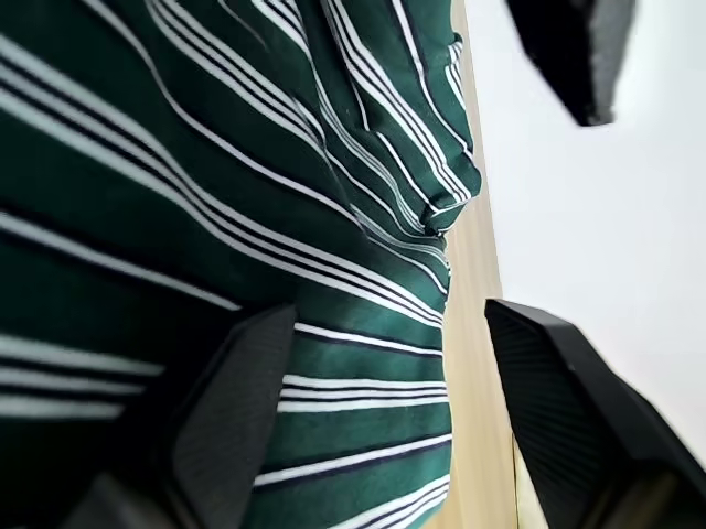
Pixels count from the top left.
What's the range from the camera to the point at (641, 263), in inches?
21.4 in or so.
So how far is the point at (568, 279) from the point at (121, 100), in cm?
Roughly 67.2 cm in a straight line.
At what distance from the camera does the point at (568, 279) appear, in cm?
I'd estimate 59.4 cm.
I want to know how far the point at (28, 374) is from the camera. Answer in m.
Estimated at 0.061 m.
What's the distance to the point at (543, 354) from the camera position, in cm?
Somewhere near 6.8 cm.
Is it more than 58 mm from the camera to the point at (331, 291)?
Yes
